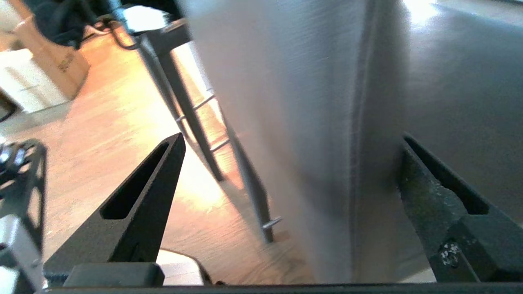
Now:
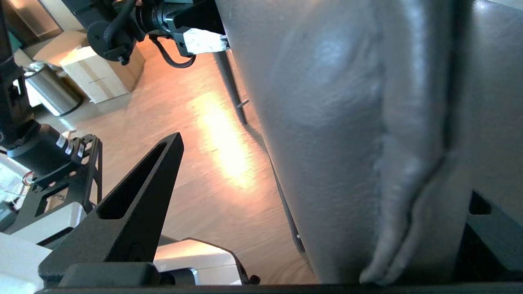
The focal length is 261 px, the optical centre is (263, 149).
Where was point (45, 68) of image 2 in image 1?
out of view
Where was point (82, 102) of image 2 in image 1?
[14, 111]
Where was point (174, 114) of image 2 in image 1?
[115, 126]
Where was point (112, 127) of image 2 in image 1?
[47, 140]
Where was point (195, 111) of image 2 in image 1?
[137, 124]
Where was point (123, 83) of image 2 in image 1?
[62, 91]
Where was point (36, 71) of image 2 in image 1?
out of view
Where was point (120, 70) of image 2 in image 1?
[57, 77]
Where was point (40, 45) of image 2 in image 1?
out of view
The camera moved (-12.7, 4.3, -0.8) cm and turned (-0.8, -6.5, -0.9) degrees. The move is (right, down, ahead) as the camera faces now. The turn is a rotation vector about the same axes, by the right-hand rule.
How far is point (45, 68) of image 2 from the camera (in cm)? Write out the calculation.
Same point in image 1: out of view, so can't triangulate
Depth ≈ 170.8 cm
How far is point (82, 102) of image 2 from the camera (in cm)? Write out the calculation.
Same point in image 1: (14, 111)
Lens distortion: too large to triangulate
Depth ≈ 194.1 cm
